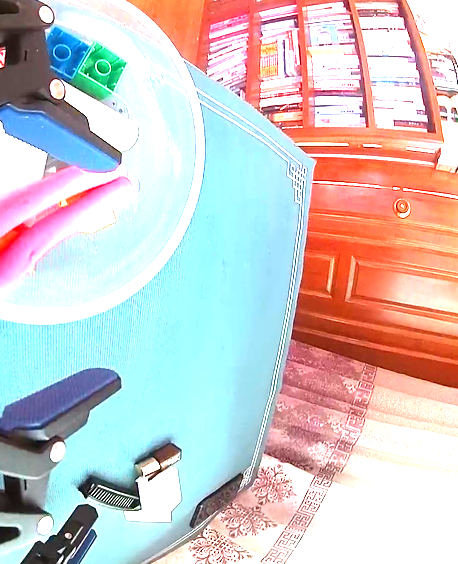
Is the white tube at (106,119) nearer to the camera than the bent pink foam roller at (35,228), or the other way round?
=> The bent pink foam roller
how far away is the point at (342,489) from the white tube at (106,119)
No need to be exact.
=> About 777 mm
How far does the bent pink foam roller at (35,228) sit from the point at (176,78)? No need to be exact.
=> About 161 mm
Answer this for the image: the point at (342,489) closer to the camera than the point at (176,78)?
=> No
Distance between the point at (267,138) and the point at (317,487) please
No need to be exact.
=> About 725 mm
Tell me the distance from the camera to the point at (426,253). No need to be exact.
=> About 939 mm
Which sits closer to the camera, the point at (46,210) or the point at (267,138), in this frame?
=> The point at (46,210)
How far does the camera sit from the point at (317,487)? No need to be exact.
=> About 541 mm
